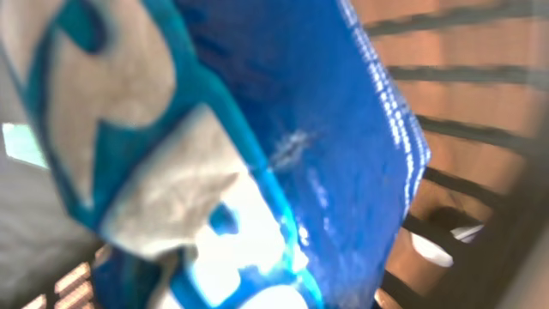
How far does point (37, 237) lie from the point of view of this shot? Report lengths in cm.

Roughly 24.9 centimetres.

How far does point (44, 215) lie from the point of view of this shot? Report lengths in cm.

Roughly 24.8 centimetres.

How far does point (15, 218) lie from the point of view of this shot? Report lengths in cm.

Roughly 23.8 centimetres.

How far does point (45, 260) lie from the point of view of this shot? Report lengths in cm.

Roughly 25.6 centimetres.

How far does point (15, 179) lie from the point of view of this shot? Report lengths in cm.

Roughly 23.2 centimetres.

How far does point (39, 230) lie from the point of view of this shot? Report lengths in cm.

Roughly 24.9 centimetres.

